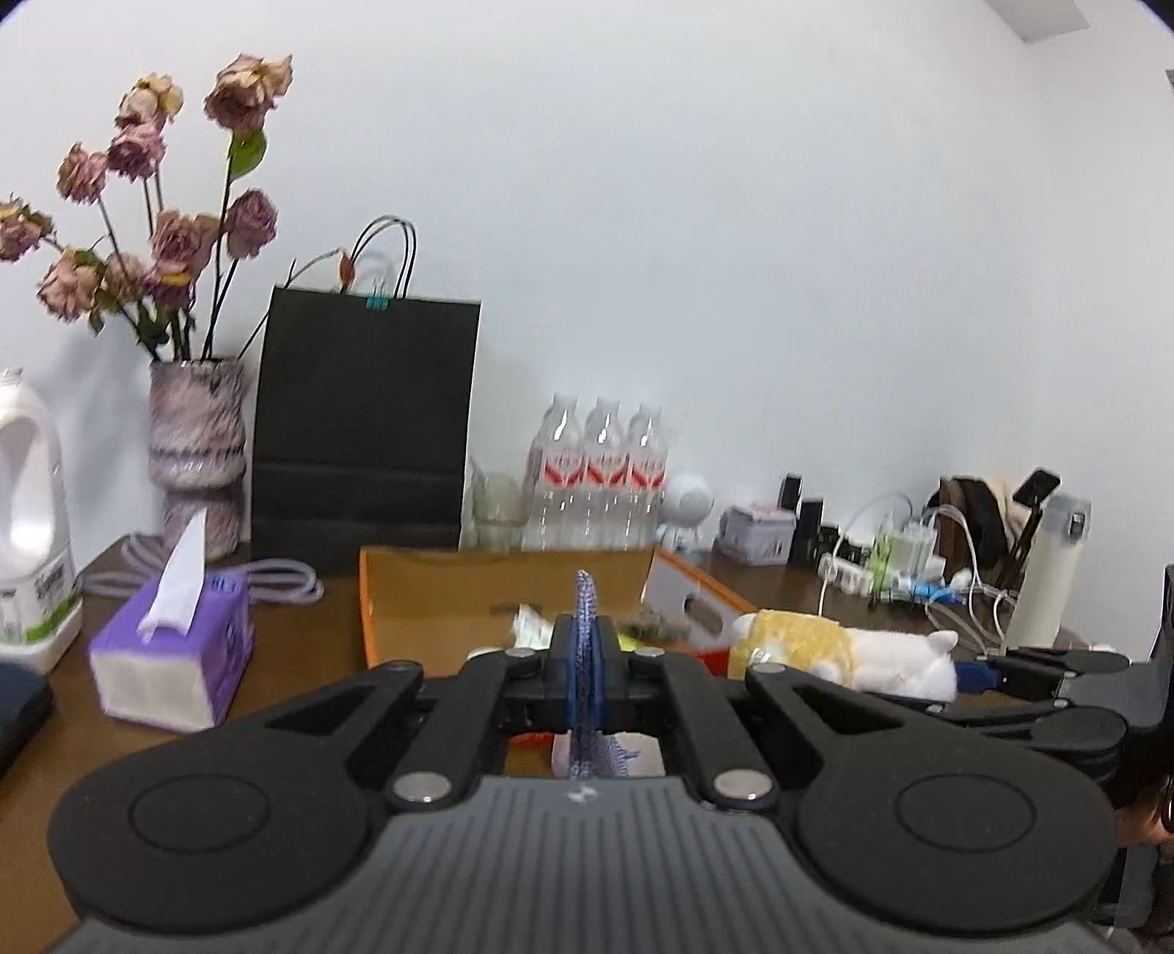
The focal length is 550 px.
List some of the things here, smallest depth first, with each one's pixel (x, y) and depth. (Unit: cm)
- purple tissue box: [172, 680], 27.2 cm
- dried pink rose: [241, 96], 29.4 cm
- dried pink rose: [182, 245], 38.0 cm
- dried pink rose: [169, 285], 39.5 cm
- dried pink rose: [250, 220], 42.8 cm
- marbled ceramic vase: [197, 450], 51.0 cm
- black paper bag: [363, 403], 57.7 cm
- clear plastic water bottle: [555, 466], 73.0 cm
- clear glass cup: [500, 507], 74.4 cm
- clear plastic water bottle: [604, 449], 76.0 cm
- clear plastic water bottle: [648, 449], 78.3 cm

